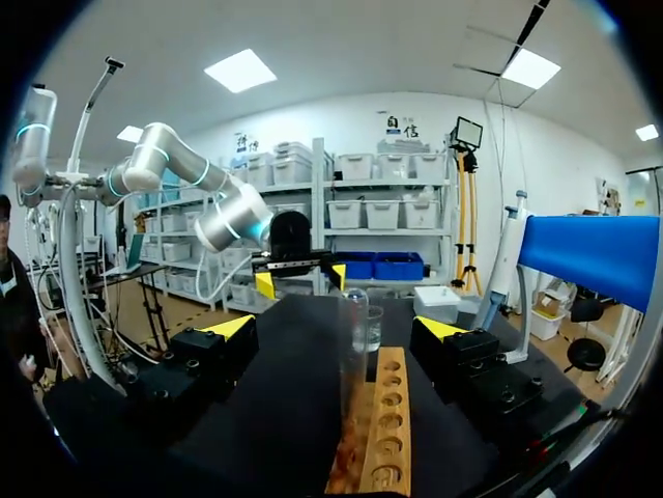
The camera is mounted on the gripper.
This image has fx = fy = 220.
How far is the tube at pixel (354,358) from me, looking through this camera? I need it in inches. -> That's 5.5 inches.
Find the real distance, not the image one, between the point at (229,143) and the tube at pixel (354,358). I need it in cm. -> Somewhere around 334.6 centimeters.
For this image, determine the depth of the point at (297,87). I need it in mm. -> That's 2097 millimeters.
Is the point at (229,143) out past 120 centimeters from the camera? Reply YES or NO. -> YES
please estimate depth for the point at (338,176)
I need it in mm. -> 2093 millimeters from the camera.
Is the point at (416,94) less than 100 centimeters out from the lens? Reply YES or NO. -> NO
